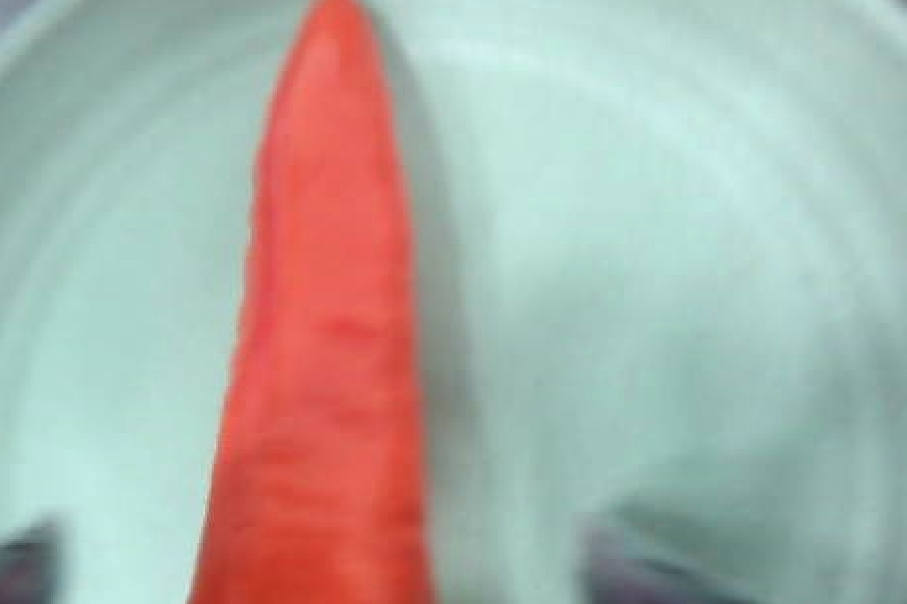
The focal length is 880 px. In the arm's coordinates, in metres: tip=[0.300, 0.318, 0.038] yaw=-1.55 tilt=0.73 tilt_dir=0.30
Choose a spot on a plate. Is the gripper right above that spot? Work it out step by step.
Plate: pixel (703, 292)
Going straight down, the gripper lands at: (323, 538)
Gap right in the picture ≈ 0.061 m
Gap up in the picture ≈ 0.044 m
Picture right, in the arm's axes = (cos(yaw), sin(yaw)) = (cos(-1.55), sin(-1.55)) = (0.021, -1.000)
Picture up, in the arm's axes = (-sin(yaw), cos(yaw)) = (1.000, 0.021)
Move = gap right × picture right + gap up × picture up = 0.061 × (0.021, -1.000) + 0.044 × (1.000, 0.021) = (0.045, -0.060) m
Target = tip + move = (0.300, 0.318) + (0.045, -0.060) = (0.345, 0.258) m
Length of the move = √(0.045² + (-0.060)²) = 0.075 m
Lined up (within 0.02 m)? 0.075 ≥ 0.02, so no
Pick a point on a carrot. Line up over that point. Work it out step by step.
Carrot: pixel (319, 469)
Going straight down, the gripper lands at: (323, 538)
Gap right in the picture ≈ 0.002 m
Gap up in the picture ≈ 0.008 m
Picture right, in the arm's axes = (cos(yaw), sin(yaw)) = (cos(-1.55), sin(-1.55)) = (0.021, -1.000)
Picture up, in the arm's axes = (-sin(yaw), cos(yaw)) = (1.000, 0.021)
Move = gap right × picture right + gap up × picture up = 0.002 × (0.021, -1.000) + 0.008 × (1.000, 0.021) = (0.008, -0.002) m
Target = tip + move = (0.300, 0.318) + (0.008, -0.002) = (0.308, 0.316) m
Length of the move = √(0.008² + (-0.002)²) = 0.008 m
Already lined up (within 0.02 m)? 0.008 < 0.02, so yes
